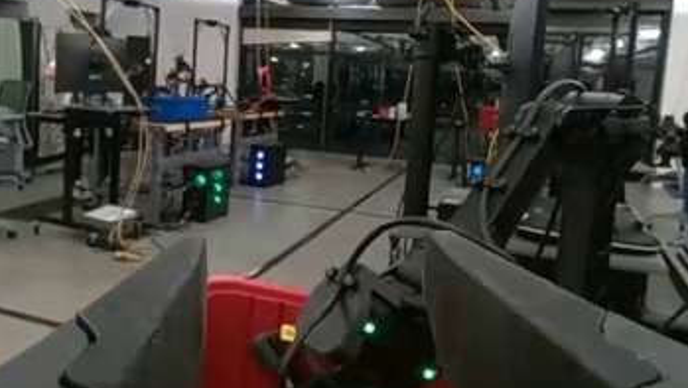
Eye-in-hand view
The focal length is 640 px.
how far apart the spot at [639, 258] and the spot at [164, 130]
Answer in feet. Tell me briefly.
Around 13 ft, point to point.

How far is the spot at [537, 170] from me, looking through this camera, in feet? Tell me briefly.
About 2 ft.

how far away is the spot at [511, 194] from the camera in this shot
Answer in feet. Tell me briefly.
2 ft.

